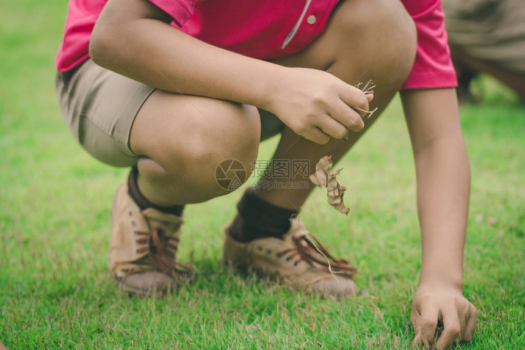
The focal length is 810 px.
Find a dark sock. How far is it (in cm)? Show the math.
Location: (259, 219)
Edge pixels: (233, 220), (298, 212)
Apparent size = √((298 - 233)² + (220 - 212)²) = 65 px
Actual size ≈ 8.1 cm
Distance from the camera = focal length · actual size / apparent size = 810 · 8.1 / 65 = 100.9 cm
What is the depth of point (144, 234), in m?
0.97
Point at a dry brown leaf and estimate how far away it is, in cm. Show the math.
Location: (329, 183)
Edge pixels: (319, 159), (345, 214)
Apparent size = √((345 - 319)² + (214 - 159)²) = 61 px
Actual size ≈ 6.0 cm
Distance from the camera = focal length · actual size / apparent size = 810 · 6.0 / 61 = 79.7 cm
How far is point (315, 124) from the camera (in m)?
0.76
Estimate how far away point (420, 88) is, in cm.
90.8
